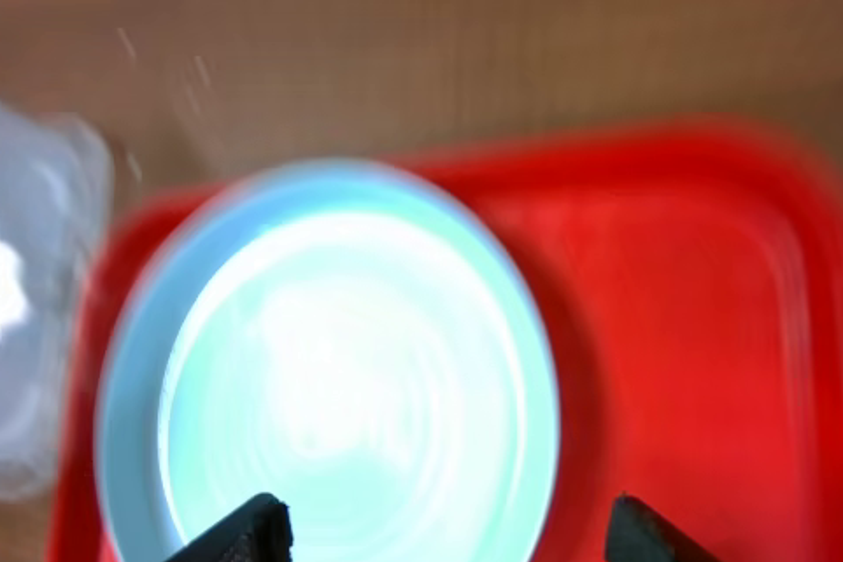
What up/down adjustment of the end effector, in its own frame, centers it on the red tray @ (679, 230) in centimetres? Roughly is fine. Answer: up 2
What distance separates the red tray from the camera in centimetres? Roughly is fine. Digits only. Answer: 19
left or right for the red tray Answer: right
